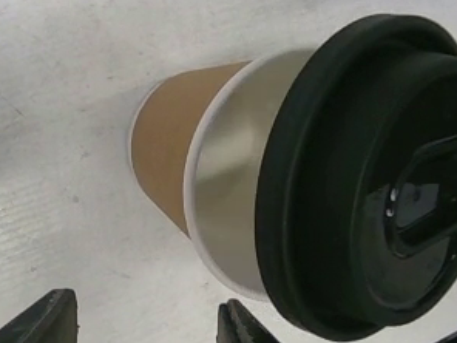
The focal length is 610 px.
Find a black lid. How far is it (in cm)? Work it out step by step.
Position in the image: (365, 235)
Edge pixels: (367, 336), (395, 16)
Size in pixels = √((395 - 367)² + (336 - 16)²) = 321 px
Real size ≈ 8.3 cm
Depth = focal length × real size / size in pixels = 610 × 8.3 / 321 = 15.8 cm
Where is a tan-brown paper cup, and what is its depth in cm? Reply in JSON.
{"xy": [201, 127], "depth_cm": 18.2}
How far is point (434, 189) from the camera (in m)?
0.160
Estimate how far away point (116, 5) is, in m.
0.255
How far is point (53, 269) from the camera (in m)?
0.276
